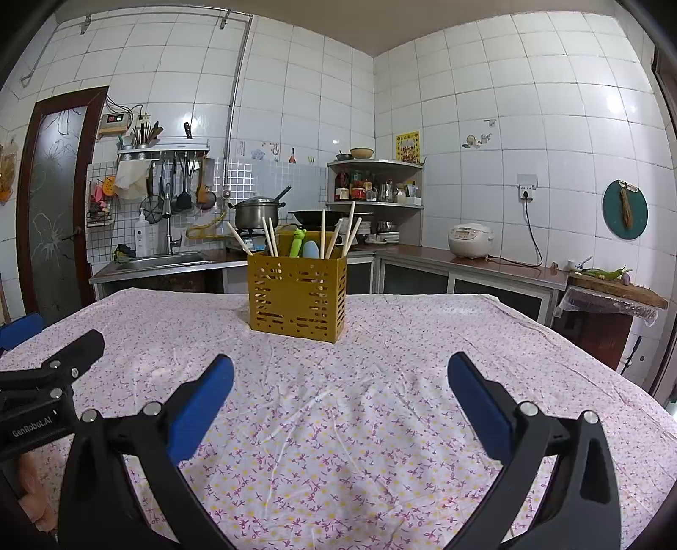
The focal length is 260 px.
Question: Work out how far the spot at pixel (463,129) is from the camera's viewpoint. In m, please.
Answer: 1.49 m

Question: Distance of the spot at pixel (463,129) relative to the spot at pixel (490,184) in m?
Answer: 0.46 m

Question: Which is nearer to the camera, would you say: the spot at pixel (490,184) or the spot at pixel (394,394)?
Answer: the spot at pixel (394,394)

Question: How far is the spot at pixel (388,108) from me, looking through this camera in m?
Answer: 1.97 m

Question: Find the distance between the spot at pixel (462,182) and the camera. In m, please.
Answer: 1.60 m

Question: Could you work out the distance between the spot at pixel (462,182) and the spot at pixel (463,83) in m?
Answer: 0.82 m

